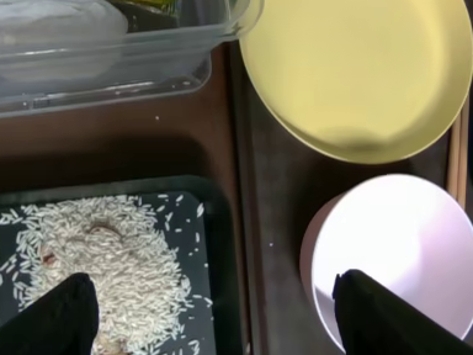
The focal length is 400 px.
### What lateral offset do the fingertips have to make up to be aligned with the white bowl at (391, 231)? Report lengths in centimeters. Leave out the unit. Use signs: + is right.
+13.0

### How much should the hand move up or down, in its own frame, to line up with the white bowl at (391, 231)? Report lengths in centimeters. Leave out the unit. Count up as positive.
-10.7

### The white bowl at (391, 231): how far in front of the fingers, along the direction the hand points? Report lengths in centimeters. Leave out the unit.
16.4

